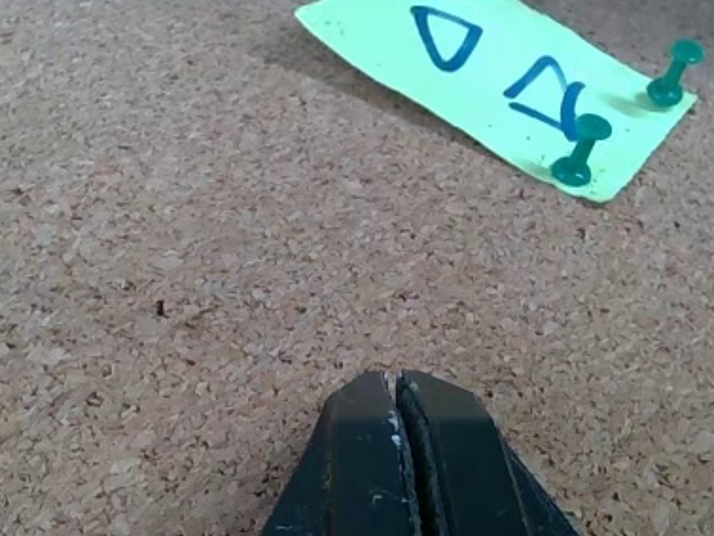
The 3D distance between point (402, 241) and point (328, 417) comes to 5.0cm.
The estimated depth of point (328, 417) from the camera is 9.3cm.
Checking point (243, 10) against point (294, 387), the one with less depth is point (294, 387).
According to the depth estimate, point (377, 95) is 16.8cm from the camera.
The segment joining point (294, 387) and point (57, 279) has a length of 4.4cm.
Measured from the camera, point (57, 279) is 12.1cm away.
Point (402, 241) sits 13.6cm from the camera.
